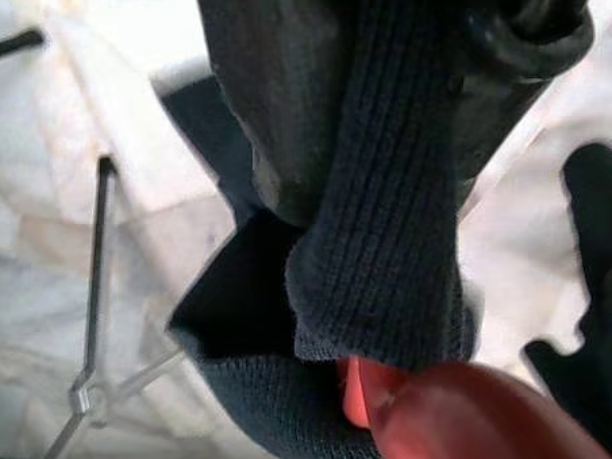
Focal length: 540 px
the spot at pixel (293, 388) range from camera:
9.7cm.
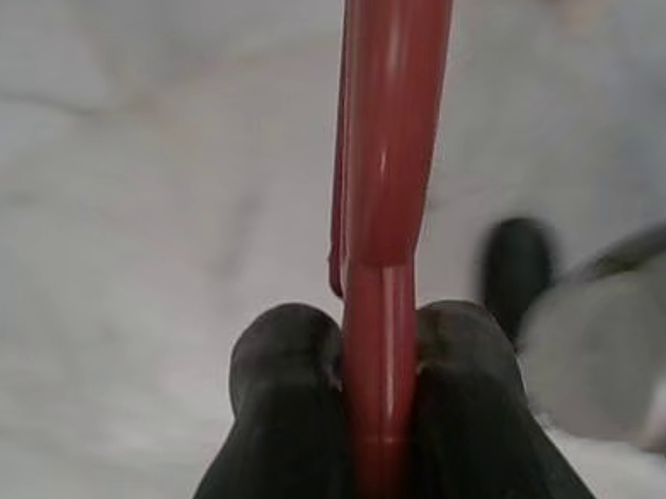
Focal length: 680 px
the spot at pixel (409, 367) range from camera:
7.3cm.
